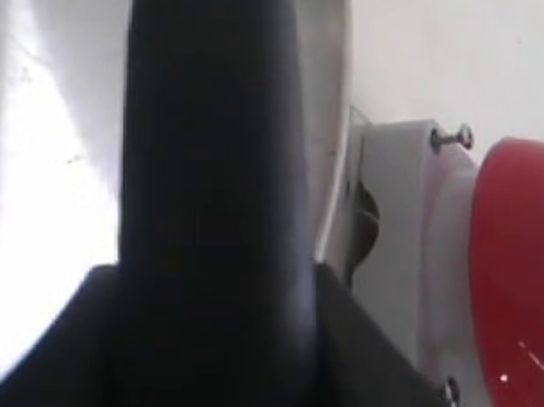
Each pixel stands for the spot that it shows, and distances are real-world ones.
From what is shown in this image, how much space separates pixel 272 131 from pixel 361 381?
26 mm

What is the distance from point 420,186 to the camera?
0.242m

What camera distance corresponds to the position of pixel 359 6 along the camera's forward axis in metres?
0.264

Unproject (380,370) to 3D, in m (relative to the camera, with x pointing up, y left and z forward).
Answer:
(-0.016, -0.011, 0.092)

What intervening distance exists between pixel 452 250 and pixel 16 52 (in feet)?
0.428

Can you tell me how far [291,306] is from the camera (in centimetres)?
8.7

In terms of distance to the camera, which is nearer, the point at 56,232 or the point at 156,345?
the point at 156,345

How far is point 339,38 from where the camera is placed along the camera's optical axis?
0.698 ft

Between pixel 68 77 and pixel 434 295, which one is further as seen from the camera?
pixel 434 295

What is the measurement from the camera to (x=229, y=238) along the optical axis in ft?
0.285

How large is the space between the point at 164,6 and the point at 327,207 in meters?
0.115

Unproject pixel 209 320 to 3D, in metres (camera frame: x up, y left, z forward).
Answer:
(-0.011, 0.006, 0.085)

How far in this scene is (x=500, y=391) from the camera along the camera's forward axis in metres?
0.226

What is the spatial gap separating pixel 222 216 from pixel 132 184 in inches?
0.40

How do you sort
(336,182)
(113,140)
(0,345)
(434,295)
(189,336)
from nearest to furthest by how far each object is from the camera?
(189,336) < (0,345) < (113,140) < (336,182) < (434,295)

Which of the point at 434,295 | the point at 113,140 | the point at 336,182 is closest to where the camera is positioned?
the point at 113,140

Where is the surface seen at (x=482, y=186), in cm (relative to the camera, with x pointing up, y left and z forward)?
(0.5, -5.4, 23.4)

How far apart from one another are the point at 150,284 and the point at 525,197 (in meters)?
0.165

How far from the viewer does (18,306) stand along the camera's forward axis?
0.143 meters

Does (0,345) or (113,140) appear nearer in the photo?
(0,345)

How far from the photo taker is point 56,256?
0.493 feet

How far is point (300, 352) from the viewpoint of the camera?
0.087m

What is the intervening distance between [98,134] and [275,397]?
87mm
